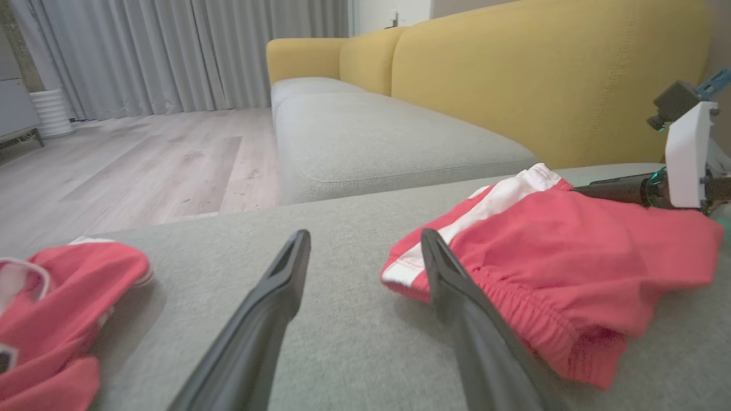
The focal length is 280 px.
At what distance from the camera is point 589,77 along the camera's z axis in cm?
54.7

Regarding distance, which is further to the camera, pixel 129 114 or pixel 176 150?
pixel 129 114

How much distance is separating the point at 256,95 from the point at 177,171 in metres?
2.109

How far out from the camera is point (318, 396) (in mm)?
134

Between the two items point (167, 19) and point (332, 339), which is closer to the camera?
point (332, 339)

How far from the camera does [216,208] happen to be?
3.679ft

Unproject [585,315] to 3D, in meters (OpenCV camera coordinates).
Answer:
(0.099, 0.045, 0.123)

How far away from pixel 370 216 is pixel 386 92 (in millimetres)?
1440

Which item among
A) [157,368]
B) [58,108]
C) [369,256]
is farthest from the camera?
[58,108]

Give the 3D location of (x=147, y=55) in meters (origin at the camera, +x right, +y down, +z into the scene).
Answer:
(-2.218, -1.653, 2.703)

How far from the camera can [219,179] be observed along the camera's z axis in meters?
1.368

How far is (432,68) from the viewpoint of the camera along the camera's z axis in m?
1.087

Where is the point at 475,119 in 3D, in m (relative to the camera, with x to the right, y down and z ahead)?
(0.347, -0.313, 0.879)

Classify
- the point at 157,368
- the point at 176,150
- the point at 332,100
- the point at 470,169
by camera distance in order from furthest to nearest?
the point at 176,150 → the point at 332,100 → the point at 470,169 → the point at 157,368

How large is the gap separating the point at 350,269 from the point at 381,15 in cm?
260.6

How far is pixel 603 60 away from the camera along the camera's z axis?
522mm

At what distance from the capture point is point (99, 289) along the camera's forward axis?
15.7cm

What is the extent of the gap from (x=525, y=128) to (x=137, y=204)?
1.458 metres

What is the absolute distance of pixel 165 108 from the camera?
9.751 ft

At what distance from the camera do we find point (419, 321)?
17.0 cm

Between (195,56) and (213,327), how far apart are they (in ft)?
11.899

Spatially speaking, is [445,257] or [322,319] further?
[322,319]

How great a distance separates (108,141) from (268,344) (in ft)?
9.261
